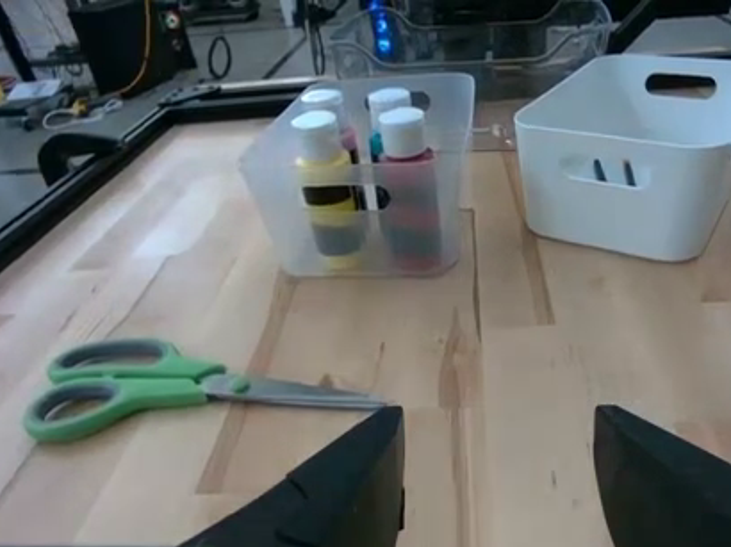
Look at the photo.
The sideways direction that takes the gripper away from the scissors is right.
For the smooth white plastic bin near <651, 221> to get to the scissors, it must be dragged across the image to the left.
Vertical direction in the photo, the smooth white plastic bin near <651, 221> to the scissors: down.
